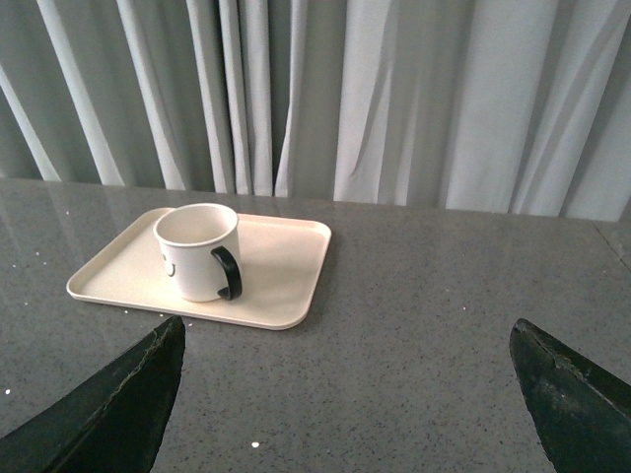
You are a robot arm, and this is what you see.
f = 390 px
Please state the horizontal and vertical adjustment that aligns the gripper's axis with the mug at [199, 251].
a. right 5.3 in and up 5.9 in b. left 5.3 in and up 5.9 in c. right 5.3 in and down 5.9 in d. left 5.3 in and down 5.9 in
d
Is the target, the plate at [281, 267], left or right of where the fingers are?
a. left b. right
a
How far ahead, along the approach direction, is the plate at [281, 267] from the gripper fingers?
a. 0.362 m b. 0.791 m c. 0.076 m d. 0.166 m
a
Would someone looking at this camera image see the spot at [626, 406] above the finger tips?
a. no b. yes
a
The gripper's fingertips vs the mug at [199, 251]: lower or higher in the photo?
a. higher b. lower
b
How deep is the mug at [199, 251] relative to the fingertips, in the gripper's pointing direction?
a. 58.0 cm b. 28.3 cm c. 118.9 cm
b
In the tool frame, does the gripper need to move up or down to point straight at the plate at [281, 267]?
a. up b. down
b
